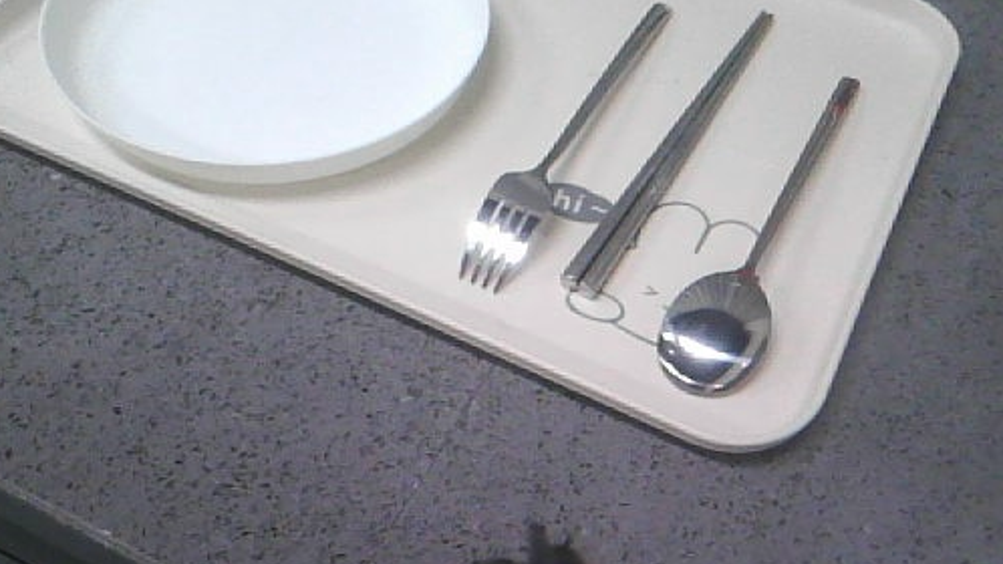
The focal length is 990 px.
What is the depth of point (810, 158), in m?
0.402
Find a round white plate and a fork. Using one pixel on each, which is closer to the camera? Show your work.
Round white plate: at (250, 41), depth ~ 42.7 cm
Fork: at (518, 200), depth ~ 37.0 cm
Comparison: 37.0 < 42.7
Closer to the camera: fork
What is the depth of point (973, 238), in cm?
38.7
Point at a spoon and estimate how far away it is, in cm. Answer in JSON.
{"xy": [715, 327], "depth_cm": 34.3}
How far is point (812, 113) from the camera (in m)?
0.422
